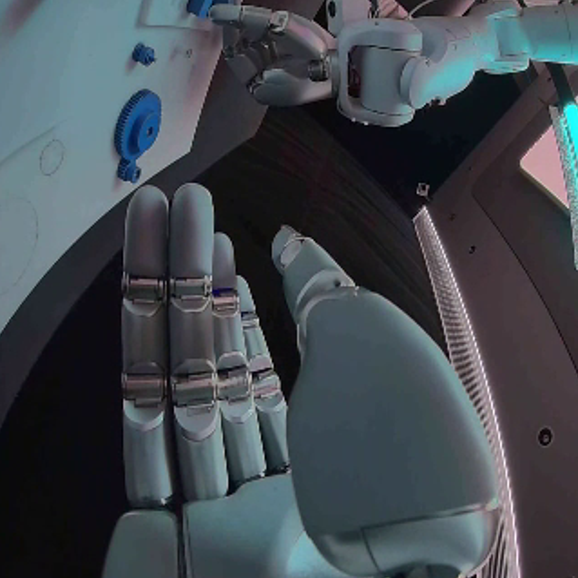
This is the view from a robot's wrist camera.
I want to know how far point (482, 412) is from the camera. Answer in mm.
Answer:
~1018 millimetres
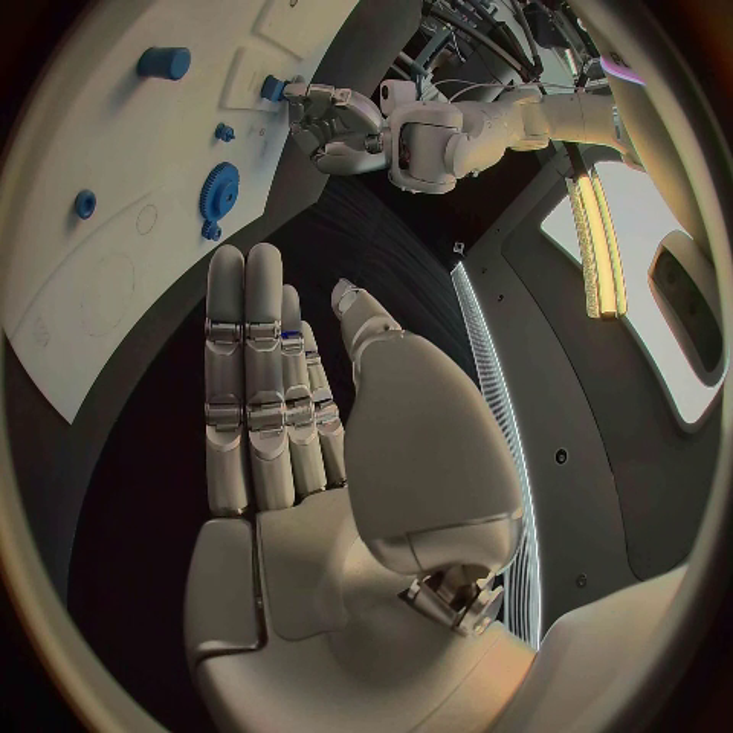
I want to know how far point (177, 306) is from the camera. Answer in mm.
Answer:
~223 millimetres
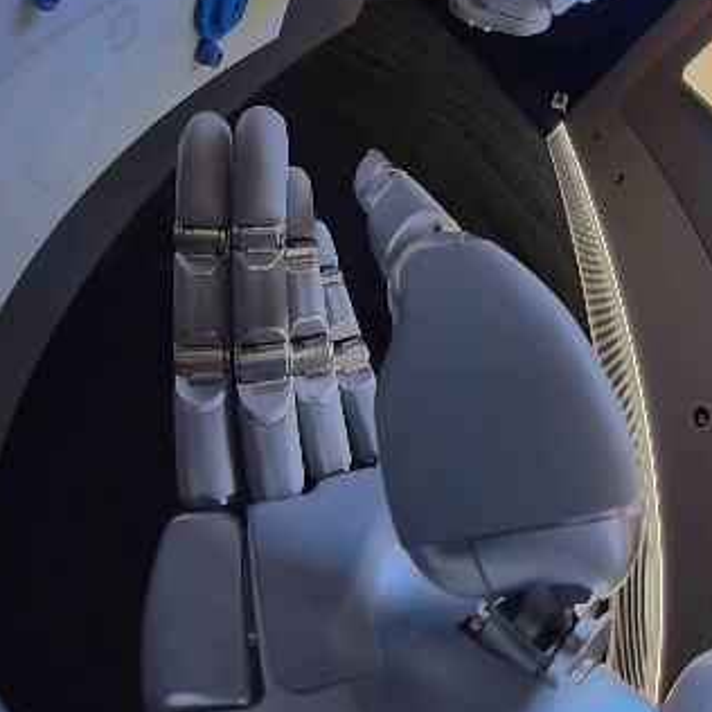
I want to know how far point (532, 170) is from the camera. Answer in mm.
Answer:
~1624 millimetres
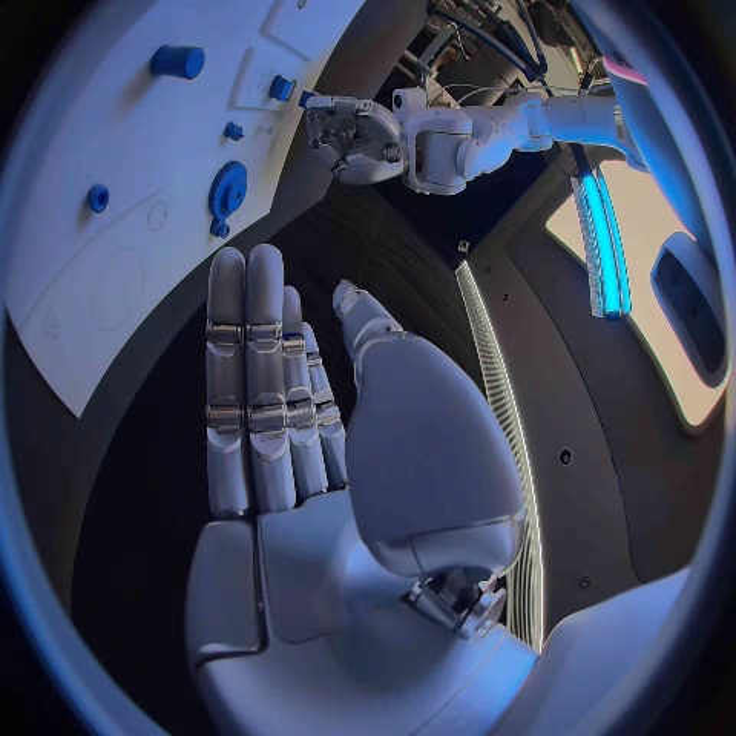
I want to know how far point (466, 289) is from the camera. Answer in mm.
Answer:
~2310 millimetres
